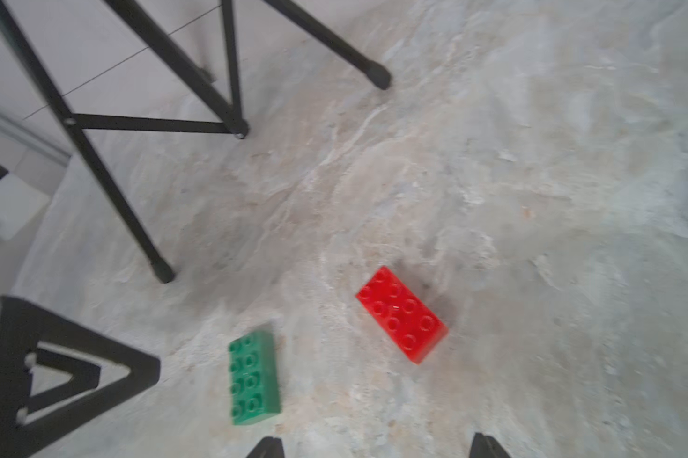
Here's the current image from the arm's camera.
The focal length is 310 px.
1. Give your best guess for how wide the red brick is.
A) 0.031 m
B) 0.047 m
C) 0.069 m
A
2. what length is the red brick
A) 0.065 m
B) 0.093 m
A
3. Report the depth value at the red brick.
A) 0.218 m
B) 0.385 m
A
